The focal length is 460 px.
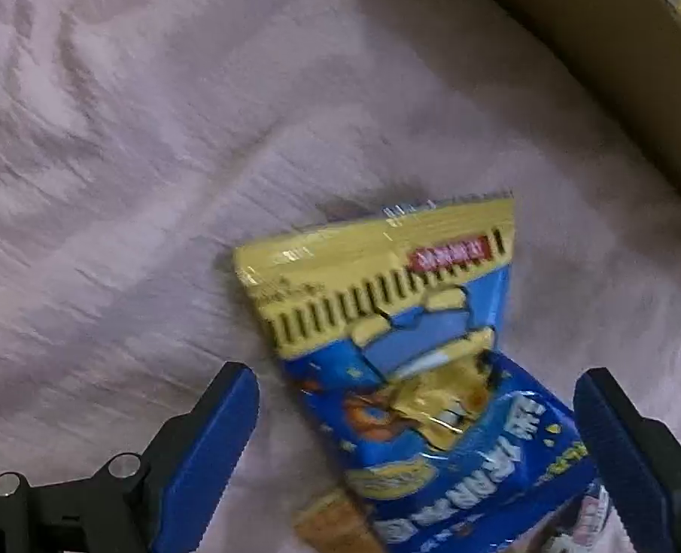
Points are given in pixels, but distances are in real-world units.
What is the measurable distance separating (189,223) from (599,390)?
0.362 ft

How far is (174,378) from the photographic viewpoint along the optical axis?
12.0 cm

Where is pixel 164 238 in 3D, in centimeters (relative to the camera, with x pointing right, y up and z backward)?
(-4.8, 0.9, -11.9)

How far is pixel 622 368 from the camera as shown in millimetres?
171

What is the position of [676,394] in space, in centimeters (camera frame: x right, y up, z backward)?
(16.6, -6.4, -18.4)

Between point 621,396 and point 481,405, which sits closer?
point 621,396

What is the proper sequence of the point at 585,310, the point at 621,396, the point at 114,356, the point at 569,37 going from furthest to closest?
the point at 585,310, the point at 569,37, the point at 114,356, the point at 621,396

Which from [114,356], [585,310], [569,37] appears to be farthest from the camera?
[585,310]

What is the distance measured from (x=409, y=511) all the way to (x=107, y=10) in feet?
0.550

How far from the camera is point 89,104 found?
110 millimetres

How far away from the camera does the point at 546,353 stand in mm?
158

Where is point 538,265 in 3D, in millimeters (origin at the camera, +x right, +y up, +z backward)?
(70, 4, -154)

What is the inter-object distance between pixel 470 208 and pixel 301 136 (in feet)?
0.170

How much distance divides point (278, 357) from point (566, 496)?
0.096 m

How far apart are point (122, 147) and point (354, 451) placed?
10.3 cm

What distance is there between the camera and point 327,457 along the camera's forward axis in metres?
0.134

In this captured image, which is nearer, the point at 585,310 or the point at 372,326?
the point at 372,326

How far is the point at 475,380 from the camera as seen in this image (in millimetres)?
122

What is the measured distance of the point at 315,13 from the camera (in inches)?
4.92

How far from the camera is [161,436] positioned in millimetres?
86

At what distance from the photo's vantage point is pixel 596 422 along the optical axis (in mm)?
90

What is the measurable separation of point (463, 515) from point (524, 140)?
12.5cm

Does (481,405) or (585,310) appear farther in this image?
(585,310)
